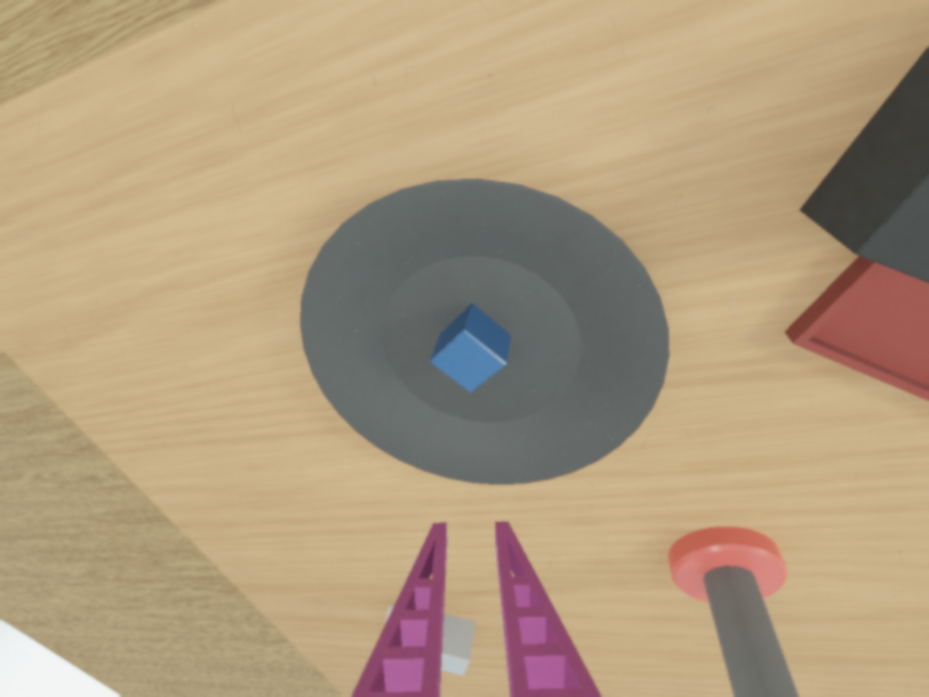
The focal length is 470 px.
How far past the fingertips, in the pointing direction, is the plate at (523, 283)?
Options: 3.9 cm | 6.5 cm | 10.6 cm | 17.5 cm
17.5 cm
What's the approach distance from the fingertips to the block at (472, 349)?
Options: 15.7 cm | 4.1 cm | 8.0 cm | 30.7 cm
15.7 cm
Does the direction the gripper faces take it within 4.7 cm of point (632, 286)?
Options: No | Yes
No
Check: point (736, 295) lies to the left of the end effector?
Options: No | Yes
No
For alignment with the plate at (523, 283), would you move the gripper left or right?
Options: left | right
right
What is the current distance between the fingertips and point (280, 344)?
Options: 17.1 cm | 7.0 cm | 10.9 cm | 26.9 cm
26.9 cm
